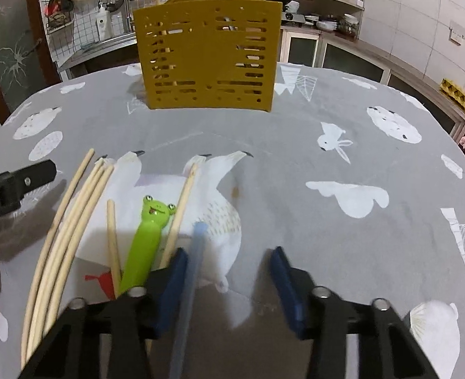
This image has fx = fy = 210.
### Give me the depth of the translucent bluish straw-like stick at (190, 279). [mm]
114 millimetres

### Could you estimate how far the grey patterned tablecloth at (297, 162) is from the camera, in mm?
179 millimetres

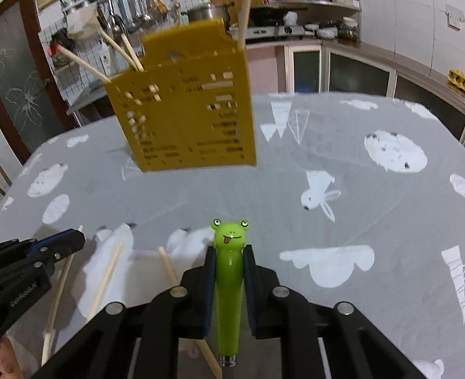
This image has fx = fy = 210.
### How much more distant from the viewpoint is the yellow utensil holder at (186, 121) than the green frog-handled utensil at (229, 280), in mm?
105 millimetres

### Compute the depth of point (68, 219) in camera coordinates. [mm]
222 millimetres

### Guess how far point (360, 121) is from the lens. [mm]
280 millimetres

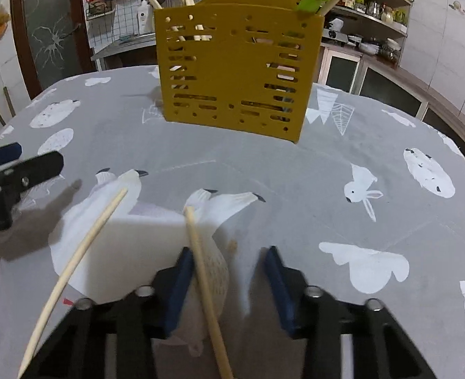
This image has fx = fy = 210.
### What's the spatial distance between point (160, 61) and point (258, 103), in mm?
109 millimetres

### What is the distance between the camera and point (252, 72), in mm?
171 millimetres

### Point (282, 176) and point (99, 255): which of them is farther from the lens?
point (282, 176)

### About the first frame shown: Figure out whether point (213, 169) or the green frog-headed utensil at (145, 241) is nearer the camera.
the green frog-headed utensil at (145, 241)

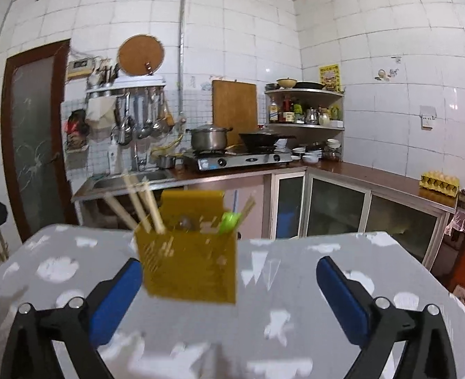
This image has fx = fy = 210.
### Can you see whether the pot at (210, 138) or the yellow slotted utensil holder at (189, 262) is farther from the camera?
the pot

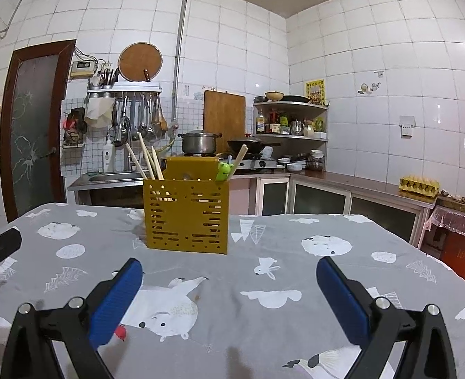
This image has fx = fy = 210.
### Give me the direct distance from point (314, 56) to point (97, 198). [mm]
2403 millimetres

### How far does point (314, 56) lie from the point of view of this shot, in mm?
1869 millimetres

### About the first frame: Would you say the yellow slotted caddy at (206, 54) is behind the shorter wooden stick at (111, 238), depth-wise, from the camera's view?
yes

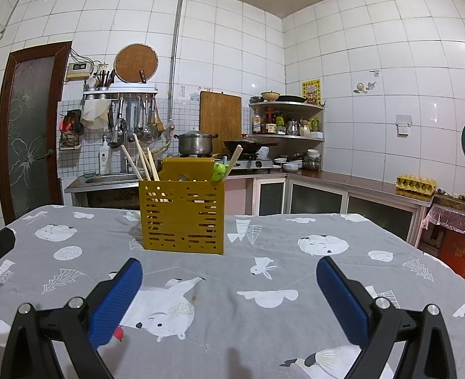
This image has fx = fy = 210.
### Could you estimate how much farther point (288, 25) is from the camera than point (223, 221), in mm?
1659 millimetres

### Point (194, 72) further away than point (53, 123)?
yes

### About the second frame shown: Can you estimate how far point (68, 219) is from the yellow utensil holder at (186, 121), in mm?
205 millimetres

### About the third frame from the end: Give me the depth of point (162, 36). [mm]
1321 millimetres

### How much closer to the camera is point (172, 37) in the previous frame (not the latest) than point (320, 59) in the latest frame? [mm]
307 millimetres

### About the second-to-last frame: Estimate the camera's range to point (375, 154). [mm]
1513 millimetres

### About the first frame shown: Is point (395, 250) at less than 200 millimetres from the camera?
yes

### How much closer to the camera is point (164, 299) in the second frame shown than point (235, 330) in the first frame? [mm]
25 millimetres

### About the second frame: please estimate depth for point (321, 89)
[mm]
1316 millimetres

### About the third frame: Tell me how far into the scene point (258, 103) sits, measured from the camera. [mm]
194 millimetres

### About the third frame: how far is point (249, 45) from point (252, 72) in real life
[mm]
26 millimetres

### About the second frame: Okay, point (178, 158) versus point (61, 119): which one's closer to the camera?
point (178, 158)

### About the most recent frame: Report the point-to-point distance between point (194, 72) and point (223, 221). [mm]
1744 millimetres

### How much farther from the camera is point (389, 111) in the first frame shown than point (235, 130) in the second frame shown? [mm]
52 millimetres

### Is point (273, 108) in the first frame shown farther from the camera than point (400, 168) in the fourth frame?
no

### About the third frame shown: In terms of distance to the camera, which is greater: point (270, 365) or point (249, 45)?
point (249, 45)

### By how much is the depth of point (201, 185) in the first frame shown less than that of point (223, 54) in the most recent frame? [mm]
1635 millimetres

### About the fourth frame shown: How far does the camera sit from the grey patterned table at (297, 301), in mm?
303 millimetres

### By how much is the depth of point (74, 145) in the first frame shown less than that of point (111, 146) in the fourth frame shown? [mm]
1127 millimetres

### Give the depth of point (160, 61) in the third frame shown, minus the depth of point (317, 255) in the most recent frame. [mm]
-178 millimetres

